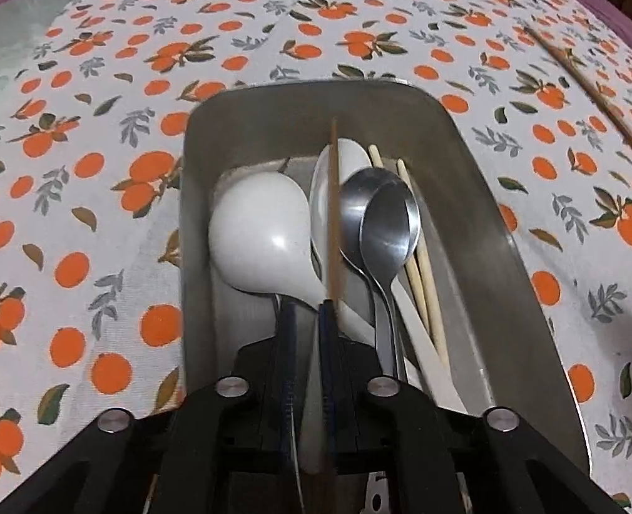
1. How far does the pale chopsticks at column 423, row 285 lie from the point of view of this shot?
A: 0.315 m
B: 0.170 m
B
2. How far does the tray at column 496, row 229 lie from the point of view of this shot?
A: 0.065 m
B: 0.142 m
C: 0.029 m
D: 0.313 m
B
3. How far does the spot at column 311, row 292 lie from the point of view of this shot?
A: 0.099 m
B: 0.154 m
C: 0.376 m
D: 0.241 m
B
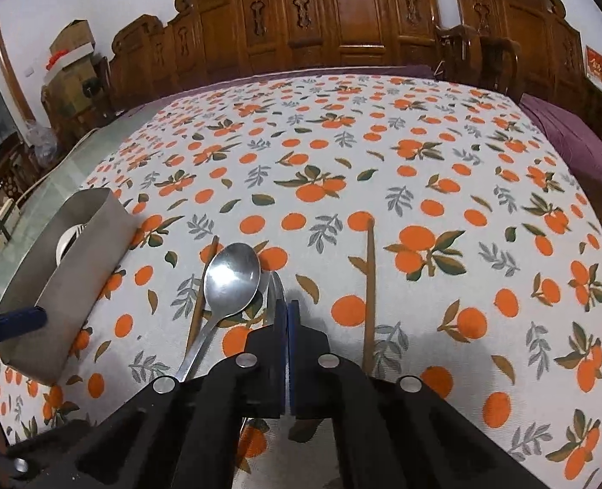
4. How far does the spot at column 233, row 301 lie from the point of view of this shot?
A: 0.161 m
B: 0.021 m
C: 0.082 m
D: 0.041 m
A
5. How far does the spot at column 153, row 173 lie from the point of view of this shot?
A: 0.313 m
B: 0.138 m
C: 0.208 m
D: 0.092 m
A
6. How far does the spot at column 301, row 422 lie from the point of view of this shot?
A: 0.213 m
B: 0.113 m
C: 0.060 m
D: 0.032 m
B
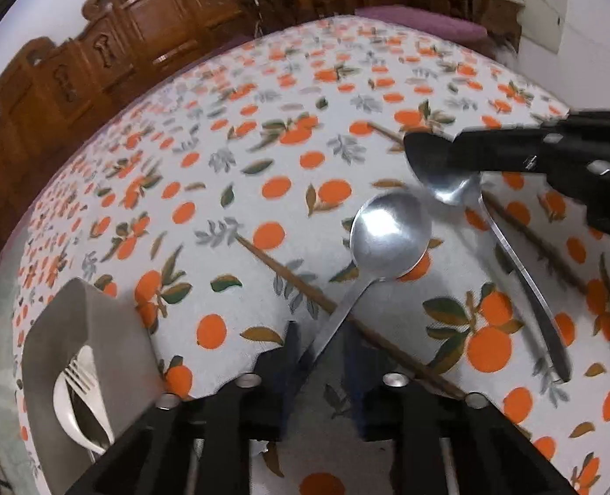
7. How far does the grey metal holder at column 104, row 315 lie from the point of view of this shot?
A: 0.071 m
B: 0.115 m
B
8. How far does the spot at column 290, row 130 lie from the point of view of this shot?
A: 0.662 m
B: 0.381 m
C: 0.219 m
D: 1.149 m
C
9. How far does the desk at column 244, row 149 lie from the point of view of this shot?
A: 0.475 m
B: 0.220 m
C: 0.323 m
B
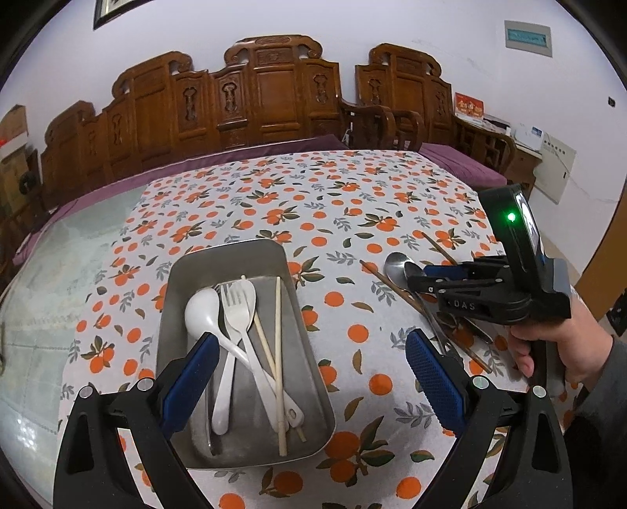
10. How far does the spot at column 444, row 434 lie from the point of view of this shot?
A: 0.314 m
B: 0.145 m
B
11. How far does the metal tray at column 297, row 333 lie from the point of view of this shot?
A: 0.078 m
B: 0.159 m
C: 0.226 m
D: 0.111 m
C
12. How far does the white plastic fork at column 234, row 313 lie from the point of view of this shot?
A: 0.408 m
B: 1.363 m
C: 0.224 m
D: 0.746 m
C
